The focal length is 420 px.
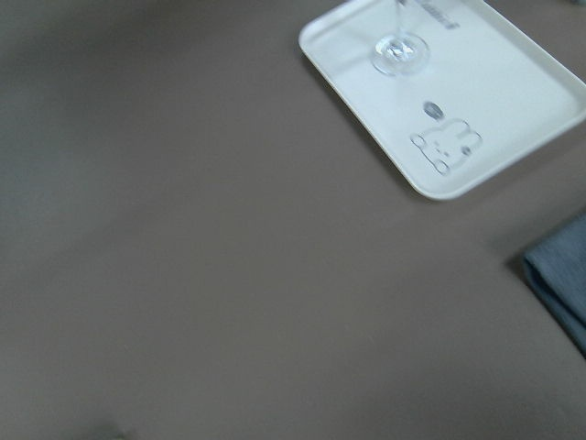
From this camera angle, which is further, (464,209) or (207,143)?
(207,143)

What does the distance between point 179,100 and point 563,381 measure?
1.732 feet

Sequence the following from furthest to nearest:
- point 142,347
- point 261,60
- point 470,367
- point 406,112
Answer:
1. point 261,60
2. point 406,112
3. point 142,347
4. point 470,367

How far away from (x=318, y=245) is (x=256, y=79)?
250mm

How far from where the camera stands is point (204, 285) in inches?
17.90

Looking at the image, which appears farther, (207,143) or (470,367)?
(207,143)

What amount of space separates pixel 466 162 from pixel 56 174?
50.8 cm

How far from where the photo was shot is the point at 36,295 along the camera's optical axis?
19.29 inches

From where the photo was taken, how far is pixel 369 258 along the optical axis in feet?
1.418

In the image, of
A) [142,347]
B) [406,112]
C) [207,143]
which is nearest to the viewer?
[142,347]

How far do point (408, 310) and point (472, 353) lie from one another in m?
0.066

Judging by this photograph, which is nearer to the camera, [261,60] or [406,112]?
[406,112]

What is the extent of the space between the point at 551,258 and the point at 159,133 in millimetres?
466

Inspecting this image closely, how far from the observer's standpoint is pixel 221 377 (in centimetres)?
41.3

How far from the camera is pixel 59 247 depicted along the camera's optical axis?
51.0 centimetres

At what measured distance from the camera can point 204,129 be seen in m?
0.541

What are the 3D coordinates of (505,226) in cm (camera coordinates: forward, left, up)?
(41.9, -21.0, -0.8)

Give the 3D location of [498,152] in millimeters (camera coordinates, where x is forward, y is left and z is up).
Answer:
(450, -217, 70)

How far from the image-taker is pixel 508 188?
434 millimetres

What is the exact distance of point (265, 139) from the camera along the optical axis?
1.695 ft

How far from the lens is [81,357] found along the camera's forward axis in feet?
1.473

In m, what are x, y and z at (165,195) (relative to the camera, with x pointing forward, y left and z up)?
(0.511, 0.155, 0.028)

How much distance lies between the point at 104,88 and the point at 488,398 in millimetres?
605
